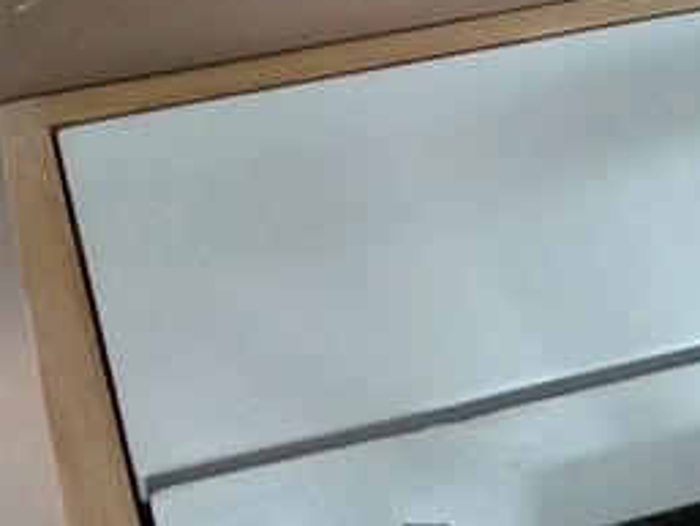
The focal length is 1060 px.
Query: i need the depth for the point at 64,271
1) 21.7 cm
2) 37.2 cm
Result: 1
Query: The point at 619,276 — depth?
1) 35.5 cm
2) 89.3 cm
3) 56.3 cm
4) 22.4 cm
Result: 4
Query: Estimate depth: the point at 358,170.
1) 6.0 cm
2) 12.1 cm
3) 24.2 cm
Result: 3
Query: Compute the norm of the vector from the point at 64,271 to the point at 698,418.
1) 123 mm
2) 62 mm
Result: 1
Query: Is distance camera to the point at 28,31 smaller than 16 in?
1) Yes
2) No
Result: 1
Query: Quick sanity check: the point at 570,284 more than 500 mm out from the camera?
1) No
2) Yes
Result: 1
